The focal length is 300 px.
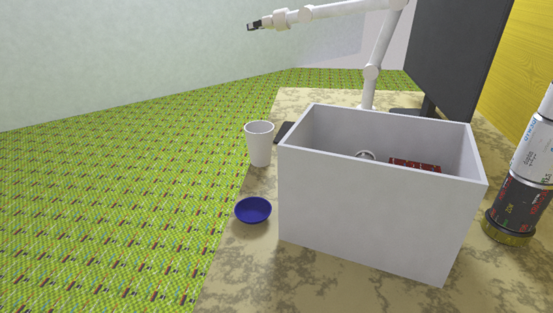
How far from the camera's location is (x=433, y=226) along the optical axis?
0.454 metres

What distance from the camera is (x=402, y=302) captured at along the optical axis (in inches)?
19.20

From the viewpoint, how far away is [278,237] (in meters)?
0.604

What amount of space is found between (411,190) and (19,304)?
1.943 m

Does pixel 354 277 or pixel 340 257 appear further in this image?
pixel 340 257

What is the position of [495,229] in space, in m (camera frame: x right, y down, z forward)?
(0.429, 0.143, 0.583)

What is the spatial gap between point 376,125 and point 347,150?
0.087 m

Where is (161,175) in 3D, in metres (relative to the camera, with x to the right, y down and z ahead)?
(-0.934, 0.156, 2.422)

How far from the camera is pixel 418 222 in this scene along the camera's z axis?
46.0 cm

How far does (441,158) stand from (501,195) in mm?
126

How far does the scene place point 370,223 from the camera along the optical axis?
19.57 inches

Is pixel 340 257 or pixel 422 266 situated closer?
pixel 422 266

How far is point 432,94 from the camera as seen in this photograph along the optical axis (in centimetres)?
93.9

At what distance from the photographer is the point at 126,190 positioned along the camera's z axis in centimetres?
226.8

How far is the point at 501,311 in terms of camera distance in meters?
0.473

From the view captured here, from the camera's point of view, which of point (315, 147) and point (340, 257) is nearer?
point (340, 257)

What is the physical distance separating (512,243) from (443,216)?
0.260 m
